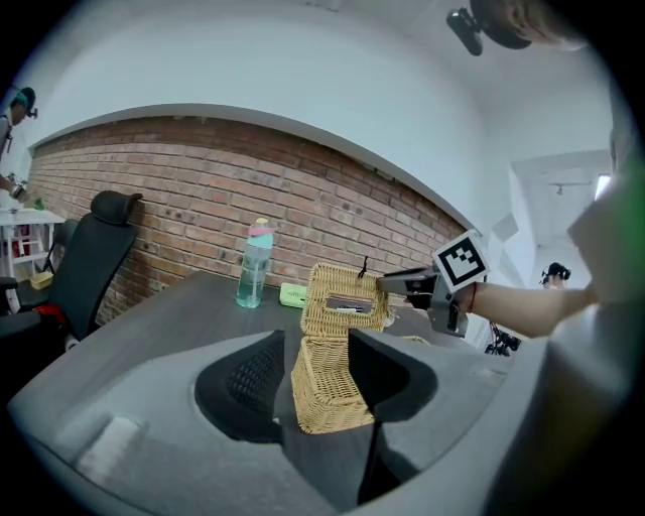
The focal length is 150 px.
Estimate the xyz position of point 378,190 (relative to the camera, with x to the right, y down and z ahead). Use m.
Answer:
(0.299, -0.334, 0.722)

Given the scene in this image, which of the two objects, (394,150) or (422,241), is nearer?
(394,150)

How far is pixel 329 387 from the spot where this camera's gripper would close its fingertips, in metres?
0.228

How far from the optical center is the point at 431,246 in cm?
86.9

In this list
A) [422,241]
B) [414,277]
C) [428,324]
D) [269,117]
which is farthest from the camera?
[422,241]

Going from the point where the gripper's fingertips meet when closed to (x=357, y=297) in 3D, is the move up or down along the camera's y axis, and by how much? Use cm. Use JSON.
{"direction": "down", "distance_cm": 3.0}

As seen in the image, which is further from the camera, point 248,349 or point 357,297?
point 357,297

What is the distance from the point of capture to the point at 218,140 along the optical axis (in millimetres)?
508

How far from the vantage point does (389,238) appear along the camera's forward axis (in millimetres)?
776

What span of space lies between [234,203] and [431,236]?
1129 mm

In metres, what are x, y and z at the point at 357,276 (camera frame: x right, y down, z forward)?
(0.071, 0.041, 0.286)

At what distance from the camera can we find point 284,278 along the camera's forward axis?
2.208 ft

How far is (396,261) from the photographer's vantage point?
0.810m

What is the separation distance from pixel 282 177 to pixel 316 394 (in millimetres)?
703

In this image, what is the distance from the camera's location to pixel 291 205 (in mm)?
636

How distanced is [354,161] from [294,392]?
0.858 metres

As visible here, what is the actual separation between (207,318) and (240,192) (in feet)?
1.652

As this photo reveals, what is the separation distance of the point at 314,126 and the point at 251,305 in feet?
2.236

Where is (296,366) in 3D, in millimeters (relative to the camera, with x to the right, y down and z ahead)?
(-41, 192, 228)

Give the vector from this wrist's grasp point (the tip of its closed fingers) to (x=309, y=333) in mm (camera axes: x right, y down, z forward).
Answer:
(-27, 90, 153)

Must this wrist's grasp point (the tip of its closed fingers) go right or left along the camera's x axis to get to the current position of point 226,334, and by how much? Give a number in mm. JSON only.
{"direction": "left", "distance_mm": 222}

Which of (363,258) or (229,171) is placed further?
(363,258)

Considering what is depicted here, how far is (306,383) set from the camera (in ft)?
0.537

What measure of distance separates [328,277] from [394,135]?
29.24 inches

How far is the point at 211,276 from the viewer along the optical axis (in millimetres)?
554

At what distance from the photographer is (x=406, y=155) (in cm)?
58.6

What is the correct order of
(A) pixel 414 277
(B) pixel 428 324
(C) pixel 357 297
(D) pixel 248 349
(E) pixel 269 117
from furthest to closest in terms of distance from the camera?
(B) pixel 428 324 → (E) pixel 269 117 → (C) pixel 357 297 → (A) pixel 414 277 → (D) pixel 248 349
